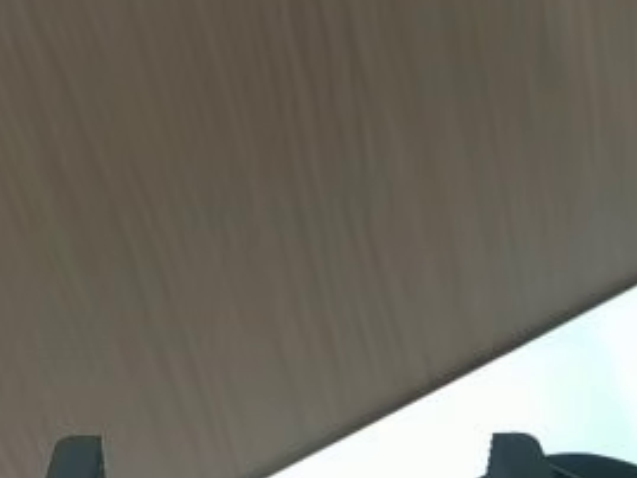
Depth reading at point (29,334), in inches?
14.2 in
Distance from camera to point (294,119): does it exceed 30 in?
no
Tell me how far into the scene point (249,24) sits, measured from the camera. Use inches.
14.5 in
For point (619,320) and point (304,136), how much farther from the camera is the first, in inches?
3.3 in
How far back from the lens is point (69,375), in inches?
14.7 in
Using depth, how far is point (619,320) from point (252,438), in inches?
7.7 in
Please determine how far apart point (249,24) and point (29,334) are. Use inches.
5.9 in
